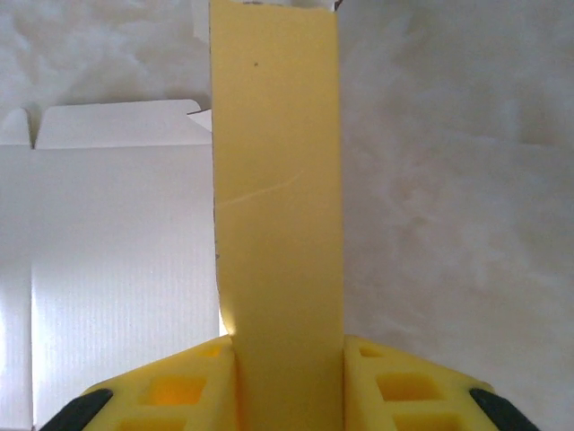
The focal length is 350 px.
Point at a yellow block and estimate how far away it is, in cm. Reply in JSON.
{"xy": [273, 53], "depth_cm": 7.6}
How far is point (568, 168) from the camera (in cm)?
20.6
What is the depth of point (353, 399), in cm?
6.8
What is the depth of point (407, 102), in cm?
21.7
